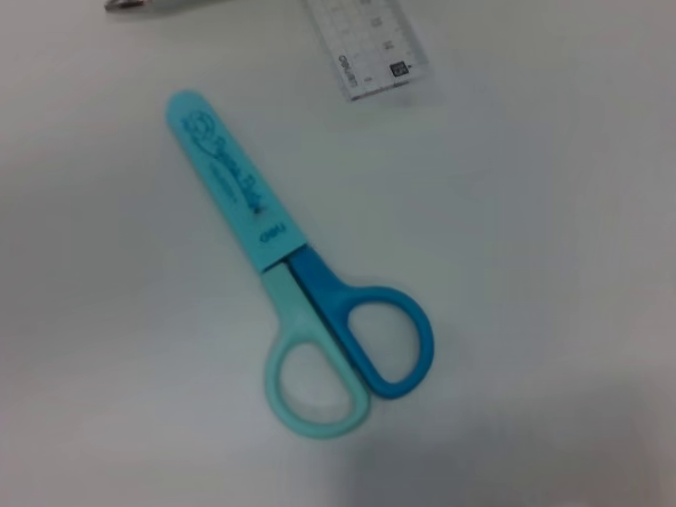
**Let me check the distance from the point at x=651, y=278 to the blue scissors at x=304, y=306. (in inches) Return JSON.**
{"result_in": 4.4}

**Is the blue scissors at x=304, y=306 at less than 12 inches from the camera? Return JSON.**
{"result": true}

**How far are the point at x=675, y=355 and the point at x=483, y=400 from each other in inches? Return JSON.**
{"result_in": 2.4}

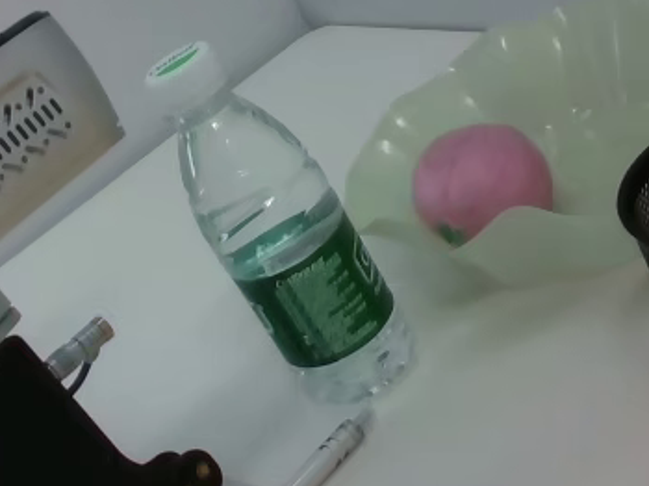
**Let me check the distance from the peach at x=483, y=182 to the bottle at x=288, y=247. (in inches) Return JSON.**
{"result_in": 4.3}

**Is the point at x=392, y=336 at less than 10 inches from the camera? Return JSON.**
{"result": false}

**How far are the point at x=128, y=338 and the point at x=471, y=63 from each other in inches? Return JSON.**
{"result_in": 10.5}

